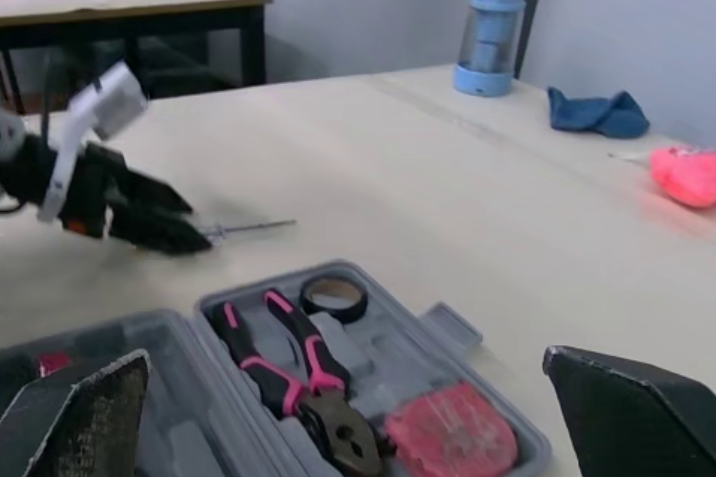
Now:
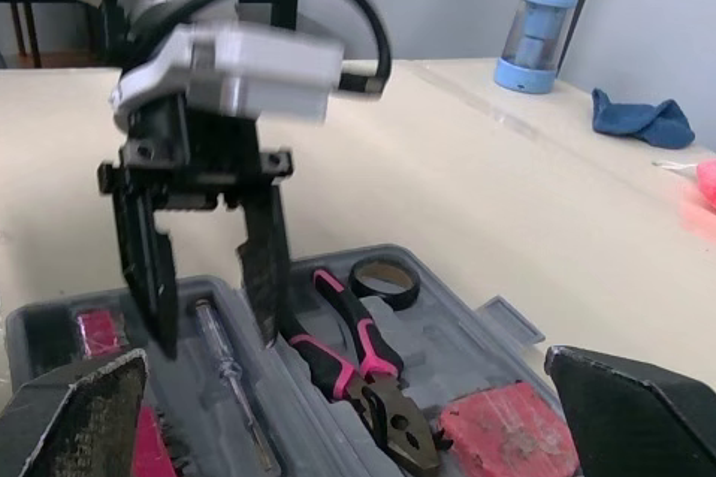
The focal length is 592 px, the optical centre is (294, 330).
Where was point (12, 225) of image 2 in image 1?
out of view
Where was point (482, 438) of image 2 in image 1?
[423, 441]
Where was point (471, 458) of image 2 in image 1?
[413, 461]
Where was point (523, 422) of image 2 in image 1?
[463, 421]
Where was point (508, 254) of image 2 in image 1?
[461, 259]
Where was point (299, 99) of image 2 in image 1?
moved
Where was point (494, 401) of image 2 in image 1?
[435, 404]
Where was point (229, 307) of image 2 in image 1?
[182, 337]
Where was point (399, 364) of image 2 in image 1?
[346, 376]
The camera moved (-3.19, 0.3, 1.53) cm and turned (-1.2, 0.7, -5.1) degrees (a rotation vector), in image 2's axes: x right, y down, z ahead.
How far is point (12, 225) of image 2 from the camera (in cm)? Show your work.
Same point in image 1: out of view, so can't triangulate
Depth ≈ 41.1 cm
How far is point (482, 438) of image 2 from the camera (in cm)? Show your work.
Same point in image 1: (423, 441)
Lens distortion: small
Corrected for the turn = (423, 441) rotated by (1.2, -0.7, 5.1) degrees = (405, 439)
Shift in x = 405 - 482 = -77 px
Pixels from centre = 405 - 294 = 111 px
Depth = (focal length * move right - pixels from centre * move ahead) / shift = (592 * (-3.19) - 111 * 1.53) / (-77) = (-1888.48 - 169.83) / (-77) = -2058.31 / (-77) = 26.7 cm
